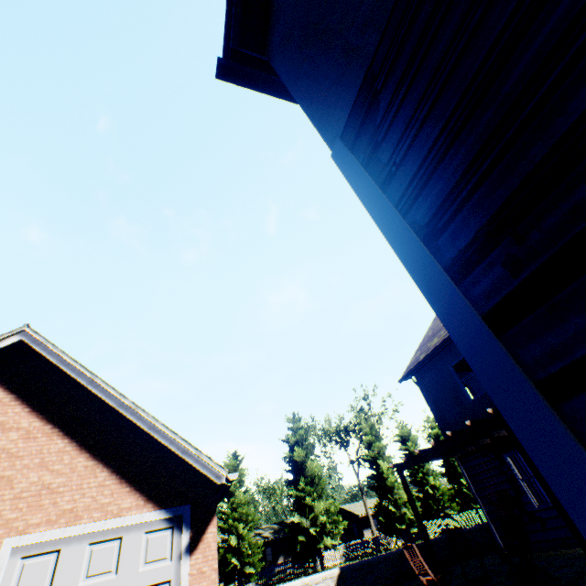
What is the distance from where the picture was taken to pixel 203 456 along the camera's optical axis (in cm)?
732

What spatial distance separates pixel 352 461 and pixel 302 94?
52.7 meters

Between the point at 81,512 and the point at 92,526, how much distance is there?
1.33 ft

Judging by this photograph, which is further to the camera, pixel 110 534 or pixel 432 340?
pixel 432 340

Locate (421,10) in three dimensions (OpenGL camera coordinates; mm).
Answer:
(598, 1312, -1361)

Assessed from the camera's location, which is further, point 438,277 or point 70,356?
point 70,356

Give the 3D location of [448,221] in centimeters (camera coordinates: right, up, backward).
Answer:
(61, 28, -115)

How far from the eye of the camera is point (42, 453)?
22.6ft

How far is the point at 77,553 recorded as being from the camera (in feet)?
19.8

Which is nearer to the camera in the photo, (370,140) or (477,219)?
(477,219)

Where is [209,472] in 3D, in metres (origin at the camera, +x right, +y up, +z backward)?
(-2.06, -4.40, -7.21)

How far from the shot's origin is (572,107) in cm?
80

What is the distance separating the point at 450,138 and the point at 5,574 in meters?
9.59

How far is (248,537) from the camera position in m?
25.2

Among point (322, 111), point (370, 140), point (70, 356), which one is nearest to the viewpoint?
point (370, 140)

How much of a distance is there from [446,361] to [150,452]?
11633 mm

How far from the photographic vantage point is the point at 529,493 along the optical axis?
9.54m

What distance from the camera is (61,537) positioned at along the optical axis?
610 cm

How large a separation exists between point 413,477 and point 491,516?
29509mm

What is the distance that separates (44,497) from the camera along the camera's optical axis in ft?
21.0

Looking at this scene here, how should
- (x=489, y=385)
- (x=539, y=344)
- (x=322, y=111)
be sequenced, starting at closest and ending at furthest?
1. (x=539, y=344)
2. (x=489, y=385)
3. (x=322, y=111)

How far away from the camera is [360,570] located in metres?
10.4

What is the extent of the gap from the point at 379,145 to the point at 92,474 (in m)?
9.01
